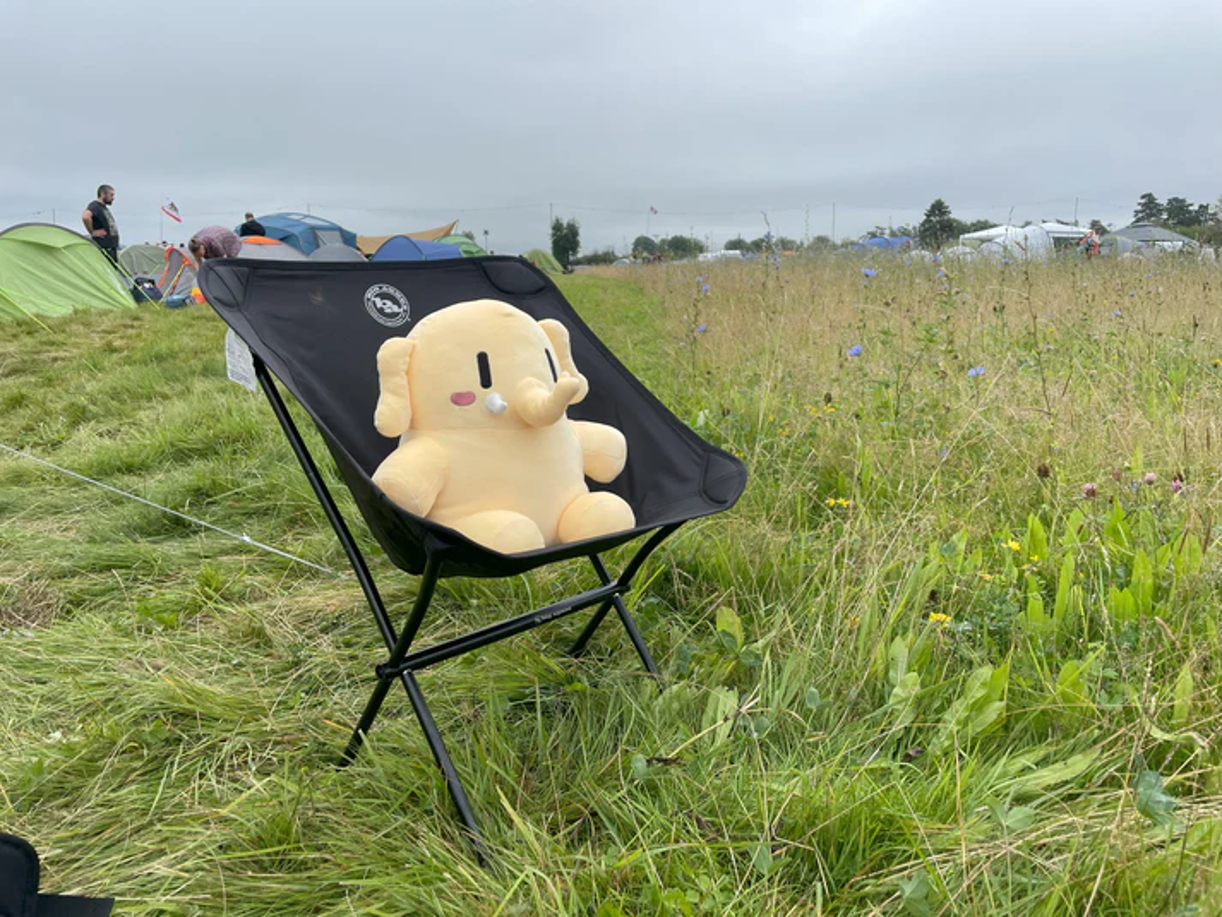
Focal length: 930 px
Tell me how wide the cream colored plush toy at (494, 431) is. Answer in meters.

Something like 0.317 metres.

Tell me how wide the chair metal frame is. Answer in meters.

Something like 0.557 metres.

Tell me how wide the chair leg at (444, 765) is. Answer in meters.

Something like 0.015 metres.

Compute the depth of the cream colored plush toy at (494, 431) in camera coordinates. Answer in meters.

Roughly 1.079 metres.

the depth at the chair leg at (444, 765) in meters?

Looks like 0.962 metres.

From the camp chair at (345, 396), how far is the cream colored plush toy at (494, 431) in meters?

The distance is about 0.256 metres.

